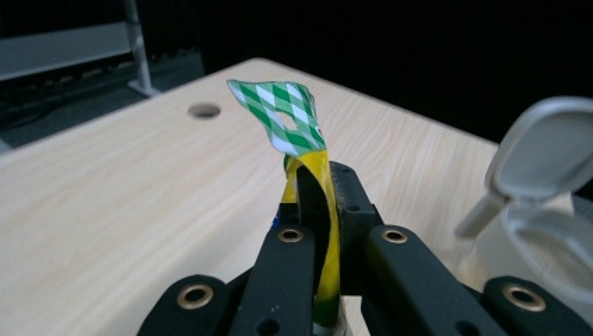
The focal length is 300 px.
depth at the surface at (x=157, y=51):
226.0 cm
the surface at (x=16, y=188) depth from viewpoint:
30.6 cm
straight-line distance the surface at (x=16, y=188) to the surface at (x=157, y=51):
227.9 cm
